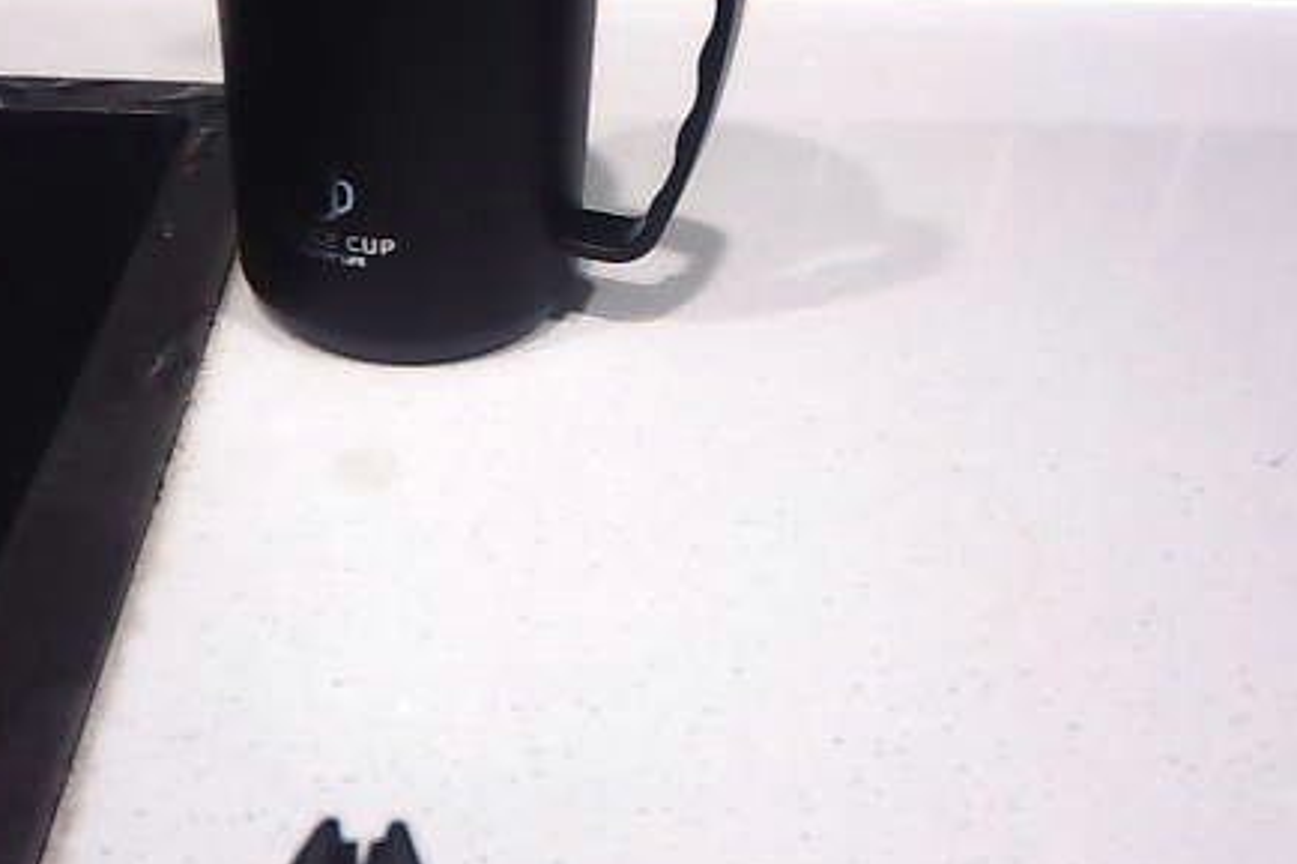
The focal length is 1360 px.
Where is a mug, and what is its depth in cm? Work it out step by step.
Position in the image: (404, 70)
Edges: (226, 86), (735, 38)
Size in pixels = √((735 - 226)² + (86 - 38)²) = 511 px
True size ≈ 10.6 cm
Distance from the camera = focal length × true size / size in pixels = 1360 × 10.6 / 511 = 28.2 cm
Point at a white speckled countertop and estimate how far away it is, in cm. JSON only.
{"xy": [877, 536], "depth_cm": 26.8}
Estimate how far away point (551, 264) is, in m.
0.312
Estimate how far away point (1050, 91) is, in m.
0.459
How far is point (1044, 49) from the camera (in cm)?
49.1
